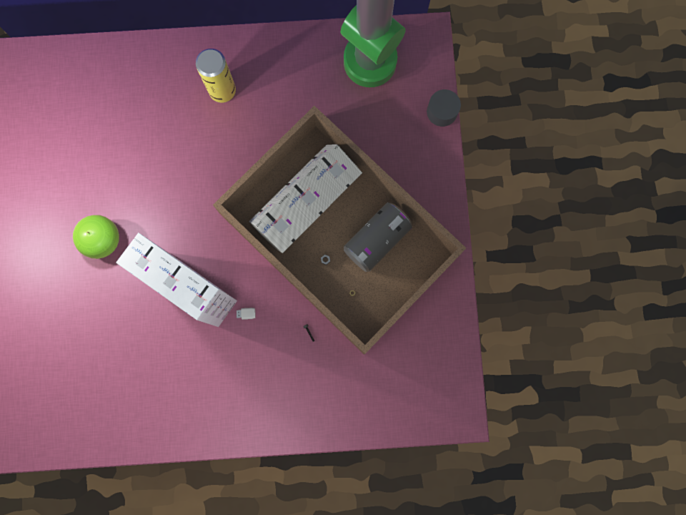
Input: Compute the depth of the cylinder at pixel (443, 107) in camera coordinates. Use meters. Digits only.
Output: 1.36
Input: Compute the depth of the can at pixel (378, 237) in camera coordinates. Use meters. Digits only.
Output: 1.29
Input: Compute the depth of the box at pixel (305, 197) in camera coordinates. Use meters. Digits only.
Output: 1.28
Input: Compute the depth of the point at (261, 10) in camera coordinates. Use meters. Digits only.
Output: 1.73
